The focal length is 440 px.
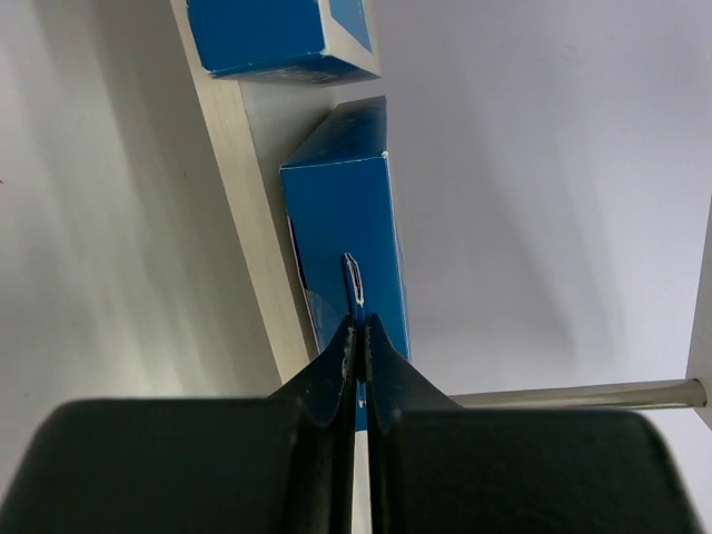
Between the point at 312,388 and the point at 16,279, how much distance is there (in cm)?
10.1

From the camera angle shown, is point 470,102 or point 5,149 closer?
point 5,149

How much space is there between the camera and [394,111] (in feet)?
1.467

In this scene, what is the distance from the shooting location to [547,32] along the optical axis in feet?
1.368

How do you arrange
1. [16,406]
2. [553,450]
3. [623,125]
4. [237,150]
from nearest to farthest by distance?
[553,450] → [16,406] → [237,150] → [623,125]

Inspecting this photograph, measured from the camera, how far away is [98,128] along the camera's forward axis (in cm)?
16.3

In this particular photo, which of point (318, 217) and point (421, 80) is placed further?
point (421, 80)

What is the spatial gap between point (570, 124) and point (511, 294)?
181 millimetres

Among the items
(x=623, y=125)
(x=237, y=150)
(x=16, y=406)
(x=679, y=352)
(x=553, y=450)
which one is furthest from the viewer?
(x=679, y=352)

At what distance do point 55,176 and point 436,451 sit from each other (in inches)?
6.27

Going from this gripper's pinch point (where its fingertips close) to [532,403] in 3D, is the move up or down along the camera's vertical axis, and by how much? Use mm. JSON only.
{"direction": "down", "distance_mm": 103}

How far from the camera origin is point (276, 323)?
0.172 m

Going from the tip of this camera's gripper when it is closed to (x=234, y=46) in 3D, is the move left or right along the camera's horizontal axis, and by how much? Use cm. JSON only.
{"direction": "left", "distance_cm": 3.1}

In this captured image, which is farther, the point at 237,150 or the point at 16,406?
the point at 237,150

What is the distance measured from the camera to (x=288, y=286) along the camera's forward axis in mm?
167

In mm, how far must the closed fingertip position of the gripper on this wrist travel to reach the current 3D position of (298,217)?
41

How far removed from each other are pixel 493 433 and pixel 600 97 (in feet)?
1.583

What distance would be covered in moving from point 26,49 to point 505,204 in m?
0.403

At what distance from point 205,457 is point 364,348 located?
8.1cm

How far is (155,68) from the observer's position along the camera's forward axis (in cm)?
20.3

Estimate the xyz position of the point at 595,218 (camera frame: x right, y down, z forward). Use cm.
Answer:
(23.7, -5.1, 44.1)

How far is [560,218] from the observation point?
1.462ft

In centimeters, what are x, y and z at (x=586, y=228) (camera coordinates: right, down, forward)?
(23.0, -4.1, 44.4)

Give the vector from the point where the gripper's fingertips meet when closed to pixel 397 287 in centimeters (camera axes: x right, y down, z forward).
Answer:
(1.4, -1.2, 0.0)

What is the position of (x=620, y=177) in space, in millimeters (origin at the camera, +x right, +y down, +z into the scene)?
(257, -91, 431)

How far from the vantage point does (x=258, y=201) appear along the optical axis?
0.155 m

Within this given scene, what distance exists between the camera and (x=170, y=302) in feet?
0.643
